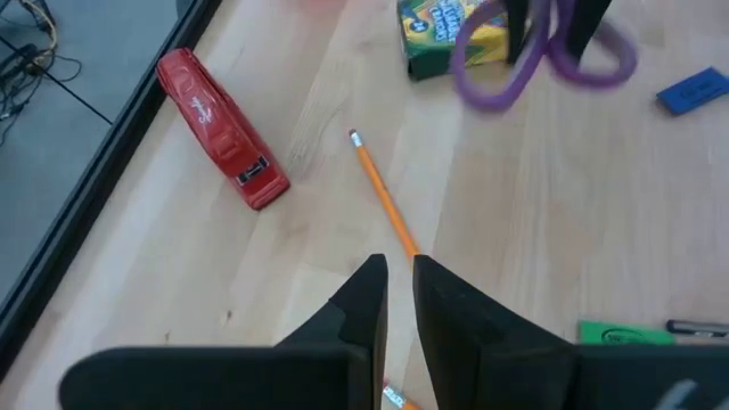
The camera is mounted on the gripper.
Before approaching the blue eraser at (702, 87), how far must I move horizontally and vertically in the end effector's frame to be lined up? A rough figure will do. Right: 22 centimetres, then up: 5 centimetres.
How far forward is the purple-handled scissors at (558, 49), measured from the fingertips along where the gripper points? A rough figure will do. 6 centimetres.
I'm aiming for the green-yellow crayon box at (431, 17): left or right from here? Right.
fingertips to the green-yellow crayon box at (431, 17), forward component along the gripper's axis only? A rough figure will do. 24 centimetres.
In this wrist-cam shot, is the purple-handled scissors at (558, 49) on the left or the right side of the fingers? Right.
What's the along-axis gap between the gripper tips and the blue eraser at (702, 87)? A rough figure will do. 17 centimetres.
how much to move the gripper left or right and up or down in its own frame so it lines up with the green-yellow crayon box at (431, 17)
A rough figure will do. Right: 4 centimetres, then up: 10 centimetres.
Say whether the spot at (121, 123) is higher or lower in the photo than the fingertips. Higher.
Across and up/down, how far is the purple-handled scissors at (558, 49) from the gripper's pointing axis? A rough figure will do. Right: 6 centimetres, then up: 6 centimetres.
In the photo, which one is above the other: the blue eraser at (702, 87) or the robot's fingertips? The blue eraser at (702, 87).
